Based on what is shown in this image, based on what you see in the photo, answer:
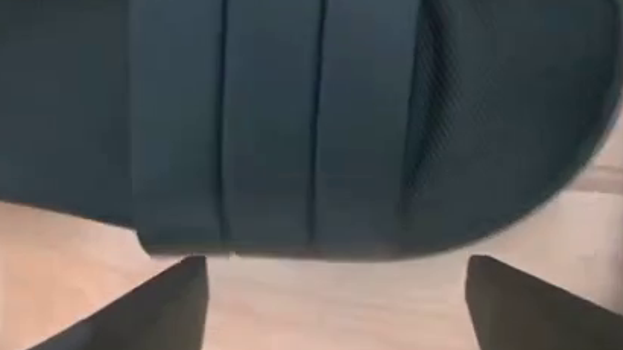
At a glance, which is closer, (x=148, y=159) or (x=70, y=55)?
(x=148, y=159)

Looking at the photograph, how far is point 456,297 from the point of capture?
0.191 metres

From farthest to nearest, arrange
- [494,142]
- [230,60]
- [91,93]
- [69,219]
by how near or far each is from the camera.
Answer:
1. [69,219]
2. [91,93]
3. [494,142]
4. [230,60]

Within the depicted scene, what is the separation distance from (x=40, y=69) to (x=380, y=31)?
0.133 meters

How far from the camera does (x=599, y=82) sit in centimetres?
14.7

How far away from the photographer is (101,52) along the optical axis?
0.591 ft

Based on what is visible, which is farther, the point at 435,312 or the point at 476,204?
the point at 435,312

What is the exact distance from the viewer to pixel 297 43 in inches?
5.35

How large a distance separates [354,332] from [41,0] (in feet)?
0.581

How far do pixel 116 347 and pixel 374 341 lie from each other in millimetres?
151

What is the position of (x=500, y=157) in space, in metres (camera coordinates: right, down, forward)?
(0.059, -0.005, 0.157)

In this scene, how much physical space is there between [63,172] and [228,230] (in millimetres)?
85

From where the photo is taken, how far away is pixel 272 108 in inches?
5.45

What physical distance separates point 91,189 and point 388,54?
122 millimetres

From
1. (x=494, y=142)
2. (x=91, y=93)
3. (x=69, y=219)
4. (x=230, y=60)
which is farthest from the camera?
(x=69, y=219)

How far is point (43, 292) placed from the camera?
0.230 meters

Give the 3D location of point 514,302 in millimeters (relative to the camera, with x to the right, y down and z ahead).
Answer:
(36, 23, 89)

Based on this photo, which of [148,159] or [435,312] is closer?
[148,159]

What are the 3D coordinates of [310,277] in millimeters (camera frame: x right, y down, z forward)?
(0, 42, 202)

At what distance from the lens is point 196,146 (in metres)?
0.140

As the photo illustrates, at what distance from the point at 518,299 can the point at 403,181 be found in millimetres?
64

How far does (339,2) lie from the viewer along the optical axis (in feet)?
0.443

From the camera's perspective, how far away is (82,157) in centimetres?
18.6
